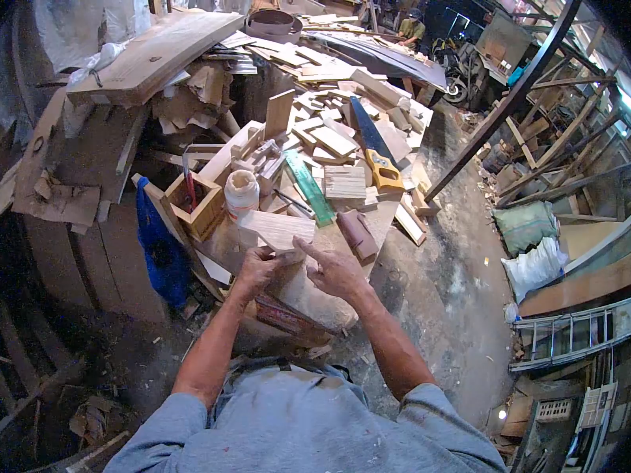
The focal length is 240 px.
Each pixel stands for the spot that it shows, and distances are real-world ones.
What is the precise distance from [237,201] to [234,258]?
14.7 cm

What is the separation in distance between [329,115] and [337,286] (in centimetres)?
64.9

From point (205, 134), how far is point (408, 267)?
1508 millimetres

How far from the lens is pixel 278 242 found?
0.483 metres

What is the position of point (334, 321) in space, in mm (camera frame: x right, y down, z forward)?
(44, 194, 533)

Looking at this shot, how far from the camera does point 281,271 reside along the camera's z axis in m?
0.560

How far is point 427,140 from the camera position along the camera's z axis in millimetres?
2373

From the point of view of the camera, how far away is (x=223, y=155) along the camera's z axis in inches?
22.26

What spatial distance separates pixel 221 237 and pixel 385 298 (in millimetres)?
1259

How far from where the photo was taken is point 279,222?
1.657 ft

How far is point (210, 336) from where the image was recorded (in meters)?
0.365

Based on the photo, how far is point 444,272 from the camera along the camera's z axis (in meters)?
1.709

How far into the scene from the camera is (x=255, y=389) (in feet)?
1.172

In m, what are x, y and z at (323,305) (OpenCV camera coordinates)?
(0.019, 0.160, 0.548)

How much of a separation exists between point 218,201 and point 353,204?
0.361m

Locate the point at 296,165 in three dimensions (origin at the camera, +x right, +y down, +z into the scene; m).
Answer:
(-0.052, -0.204, 0.675)

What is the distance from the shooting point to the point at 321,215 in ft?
2.072

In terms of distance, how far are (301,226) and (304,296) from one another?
164 mm
